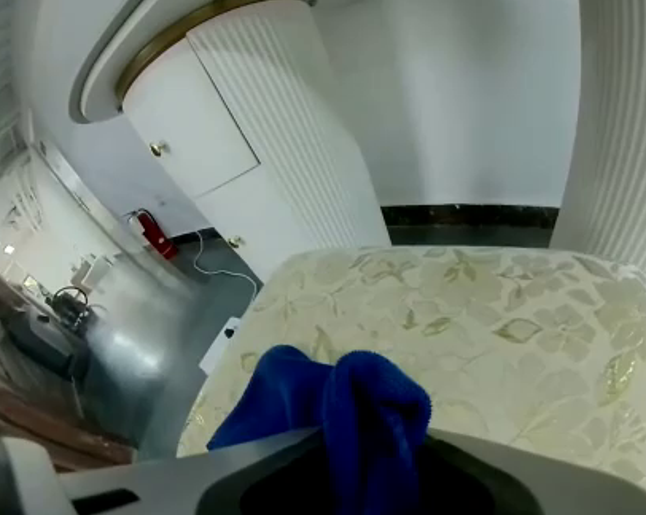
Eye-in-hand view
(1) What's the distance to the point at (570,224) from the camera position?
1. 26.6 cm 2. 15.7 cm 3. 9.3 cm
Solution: 1.
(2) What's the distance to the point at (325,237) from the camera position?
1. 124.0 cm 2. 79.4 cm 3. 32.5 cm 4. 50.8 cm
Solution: 4.
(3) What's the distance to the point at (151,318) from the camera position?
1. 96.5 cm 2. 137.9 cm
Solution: 2.
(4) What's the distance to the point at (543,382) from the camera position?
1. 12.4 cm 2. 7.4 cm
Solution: 2.
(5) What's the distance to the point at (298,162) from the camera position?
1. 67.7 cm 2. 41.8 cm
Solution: 2.
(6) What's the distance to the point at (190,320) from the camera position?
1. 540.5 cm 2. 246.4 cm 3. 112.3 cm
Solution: 3.
